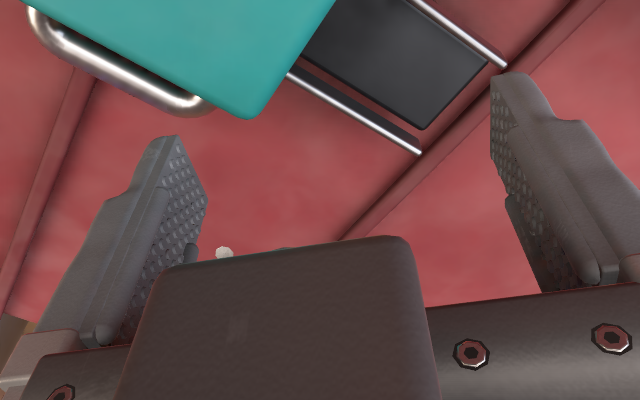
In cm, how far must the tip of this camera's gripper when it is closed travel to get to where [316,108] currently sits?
8.5

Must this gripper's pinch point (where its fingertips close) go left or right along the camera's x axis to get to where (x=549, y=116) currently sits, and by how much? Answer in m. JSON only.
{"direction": "right", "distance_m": 0.051}

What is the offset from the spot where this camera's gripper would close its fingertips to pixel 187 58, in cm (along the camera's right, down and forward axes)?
(-4.4, -2.3, -1.3)

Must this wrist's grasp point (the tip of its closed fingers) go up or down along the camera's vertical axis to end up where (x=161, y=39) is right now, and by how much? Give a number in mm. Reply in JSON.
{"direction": "up", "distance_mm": 28}

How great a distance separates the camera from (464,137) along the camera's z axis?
0.784 feet

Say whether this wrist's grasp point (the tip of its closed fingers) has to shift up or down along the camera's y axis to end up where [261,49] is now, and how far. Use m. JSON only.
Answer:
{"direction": "up", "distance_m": 0.025}

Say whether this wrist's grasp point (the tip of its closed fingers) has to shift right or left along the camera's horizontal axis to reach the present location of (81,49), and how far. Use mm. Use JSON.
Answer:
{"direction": "left", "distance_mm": 87}

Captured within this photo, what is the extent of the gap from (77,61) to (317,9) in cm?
9.2

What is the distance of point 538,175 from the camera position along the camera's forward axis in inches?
4.18

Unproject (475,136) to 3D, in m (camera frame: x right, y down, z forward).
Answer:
(0.078, -0.032, 0.248)

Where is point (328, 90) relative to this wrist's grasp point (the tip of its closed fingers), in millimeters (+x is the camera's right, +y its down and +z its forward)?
(-2, -27, 46)

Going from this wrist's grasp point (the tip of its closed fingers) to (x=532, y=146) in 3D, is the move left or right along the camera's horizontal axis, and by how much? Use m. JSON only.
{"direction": "right", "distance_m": 0.044}

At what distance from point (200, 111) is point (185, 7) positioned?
55mm

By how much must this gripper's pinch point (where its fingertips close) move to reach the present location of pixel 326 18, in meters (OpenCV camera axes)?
(-0.003, -0.052, 0.034)

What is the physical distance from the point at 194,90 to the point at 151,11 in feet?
0.08

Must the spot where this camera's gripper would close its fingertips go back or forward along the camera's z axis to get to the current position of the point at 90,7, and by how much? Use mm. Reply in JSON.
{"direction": "back", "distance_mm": 23}

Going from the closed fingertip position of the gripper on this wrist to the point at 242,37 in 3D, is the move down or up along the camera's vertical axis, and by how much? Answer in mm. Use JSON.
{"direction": "up", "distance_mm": 28}

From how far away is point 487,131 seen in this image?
0.806 feet

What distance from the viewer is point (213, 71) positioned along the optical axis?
5.78 inches

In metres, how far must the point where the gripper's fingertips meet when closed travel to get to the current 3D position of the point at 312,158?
0.10
